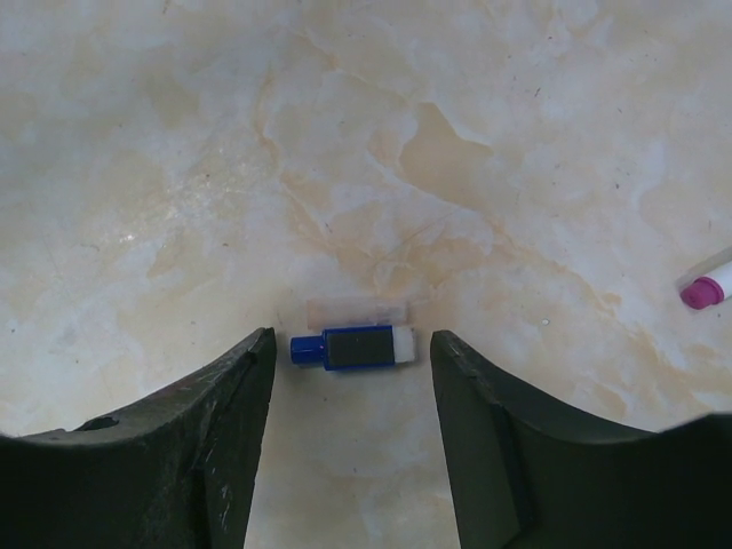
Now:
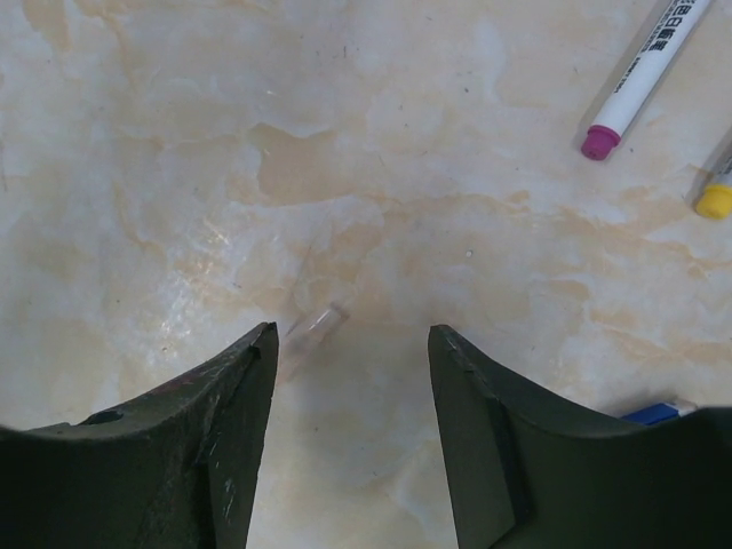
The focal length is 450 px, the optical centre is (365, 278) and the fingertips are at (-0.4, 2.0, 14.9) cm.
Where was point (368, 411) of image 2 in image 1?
[382, 410]
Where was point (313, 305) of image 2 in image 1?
[389, 288]
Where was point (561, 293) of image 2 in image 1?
[602, 400]
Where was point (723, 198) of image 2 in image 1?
out of view
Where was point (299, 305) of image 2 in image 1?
[375, 280]
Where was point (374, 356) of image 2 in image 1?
[416, 365]
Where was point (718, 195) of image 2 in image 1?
out of view
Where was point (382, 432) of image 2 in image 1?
[384, 435]
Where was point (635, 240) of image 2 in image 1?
[683, 390]
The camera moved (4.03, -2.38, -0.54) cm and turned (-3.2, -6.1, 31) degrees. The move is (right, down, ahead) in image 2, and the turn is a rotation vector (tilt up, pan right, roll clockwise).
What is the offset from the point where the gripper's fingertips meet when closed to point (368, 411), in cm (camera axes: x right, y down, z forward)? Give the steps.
Same point in image 1: (382, 410)
Lens distortion: small
Without the rotation = (382, 410) rotated by (3.2, 6.1, -31) degrees = (487, 346)
Parallax in x = 487 - 368 = 119 px
Pixels from centre = 487 - 365 = 122 px
Depth = (focal length * move right - pixels from centre * move ahead) / parallax = (450 * 4.03 - 122 * (-0.54)) / 119 = (1813.5 - (-65.88)) / 119 = 1879.38 / 119 = 15.8 cm
Right of the camera = (x - centre x) * depth / focal length = (368 - 365) * 15.8 / 450 = 0.1 cm
Down from the camera = (y - centre y) * depth / focal length = (411 - 278) * 15.8 / 450 = 4.7 cm
From the fingertips = (right, down, depth) - fingertips = (0.1, 4.7, 15.8) - (-0.4, 2.0, 14.9) = (0.5, 2.7, 0.9) cm
Would closing now pinch that exact spot? no
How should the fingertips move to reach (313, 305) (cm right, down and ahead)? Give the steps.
Same point in image 1: (389, 288)
Lens distortion: small
Without the rotation = (389, 288) rotated by (3.2, 6.1, -31) degrees = (430, 237)
Parallax in x = 430 - 313 = 117 px
Pixels from centre = 430 - 365 = 65 px
Depth = (focal length * move right - pixels from centre * move ahead) / parallax = (450 * 4.03 - 65 * (-0.54)) / 117 = (1813.5 - (-35.1)) / 117 = 1848.6 / 117 = 15.8 cm
Right of the camera = (x - centre x) * depth / focal length = (313 - 365) * 15.8 / 450 = -1.8 cm
Down from the camera = (y - centre y) * depth / focal length = (305 - 278) * 15.8 / 450 = 0.9 cm
From the fingertips = (right, down, depth) - fingertips = (-1.8, 0.9, 15.8) - (-0.4, 2.0, 14.9) = (-1.4, -1.1, 0.9) cm
Would closing now pinch that exact spot? maybe
